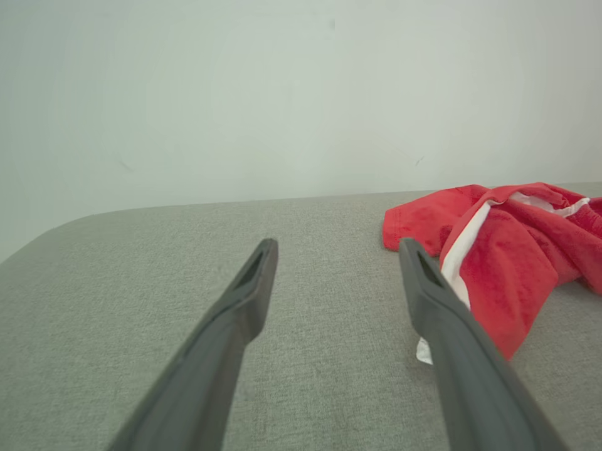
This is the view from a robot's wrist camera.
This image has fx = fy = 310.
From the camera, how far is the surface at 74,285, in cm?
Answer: 29.9 centimetres.
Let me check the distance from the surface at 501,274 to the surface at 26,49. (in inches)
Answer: approx 27.1 inches
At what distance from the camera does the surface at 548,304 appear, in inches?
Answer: It's roughly 9.0 inches from the lens.
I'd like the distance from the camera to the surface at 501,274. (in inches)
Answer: Close to 8.0 inches.
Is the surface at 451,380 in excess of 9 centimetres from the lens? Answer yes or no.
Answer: no
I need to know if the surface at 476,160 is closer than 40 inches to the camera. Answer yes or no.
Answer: yes
